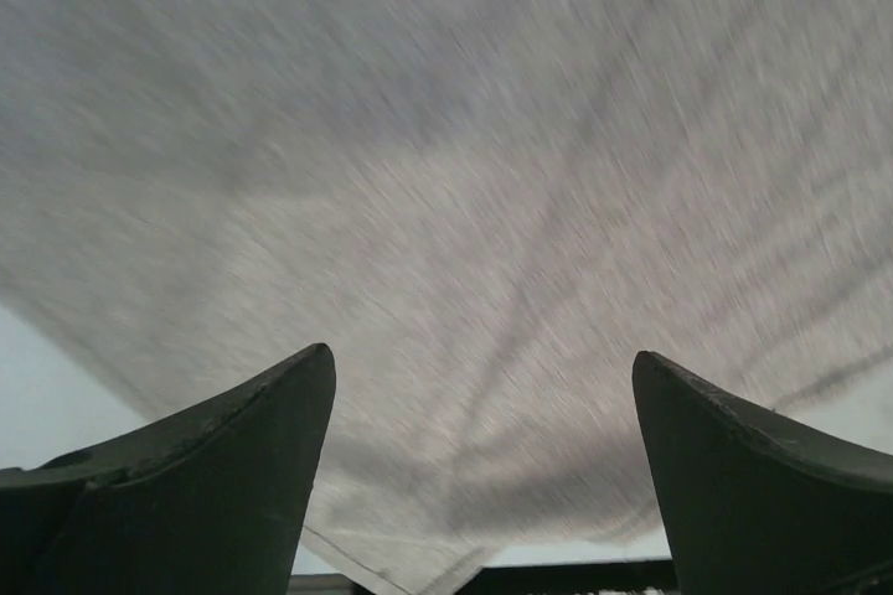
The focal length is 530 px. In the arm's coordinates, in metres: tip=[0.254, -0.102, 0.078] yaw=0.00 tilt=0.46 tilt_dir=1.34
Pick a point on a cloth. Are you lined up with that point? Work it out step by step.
Cloth: pixel (499, 192)
Where the gripper would land: (461, 271)
Error right in the image ≈ 0.015 m
Error up in the image ≈ 0.031 m
Image right, in the arm's axes = (cos(yaw), sin(yaw)) = (cos(0.00), sin(0.00)) = (1.000, 0.000)
Image up, in the arm's axes = (-sin(yaw), cos(yaw)) = (0.000, 1.000)
Move = error right × image right + error up × image up = 0.015 × (1.000, 0.000) + 0.031 × (0.000, 1.000) = (0.015, 0.031) m
New position = tip + move = (0.254, -0.102) + (0.015, 0.031) = (0.269, -0.071) m
Length of the move = √(0.015² + 0.031²) = 0.034 m
Lined up (within 0.02 m)? 0.034 ≥ 0.02, so no
